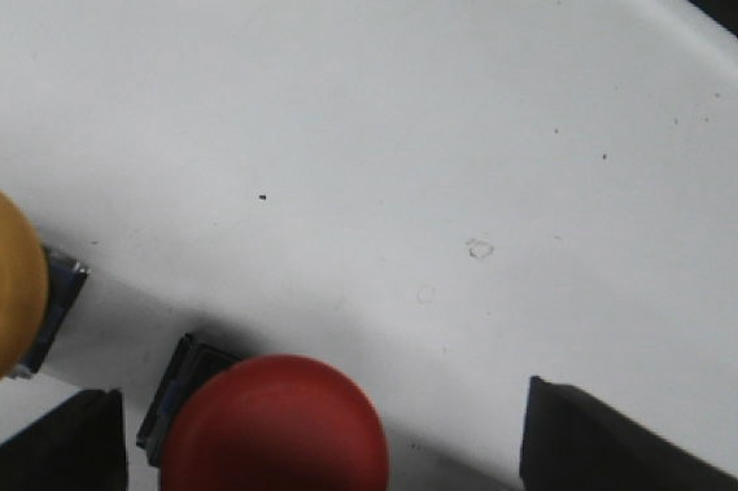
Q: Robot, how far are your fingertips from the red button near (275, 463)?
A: 1.4 cm
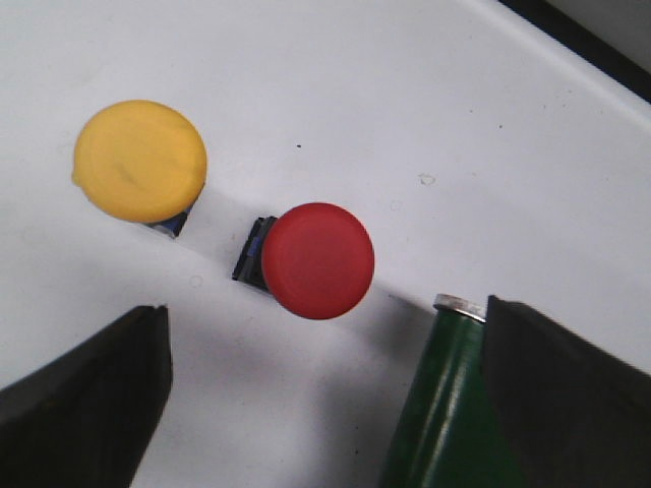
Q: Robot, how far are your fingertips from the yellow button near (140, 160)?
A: 8.6 cm
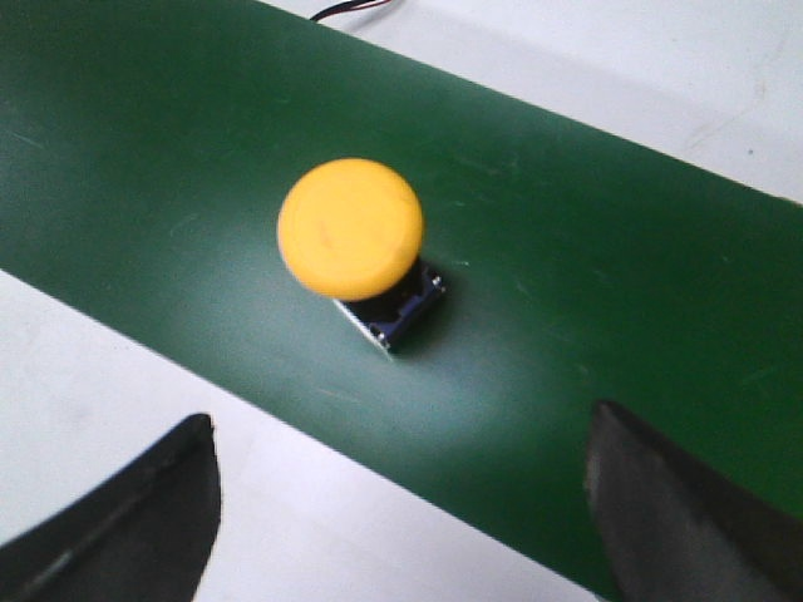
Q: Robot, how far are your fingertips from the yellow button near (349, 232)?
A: 5.3 cm
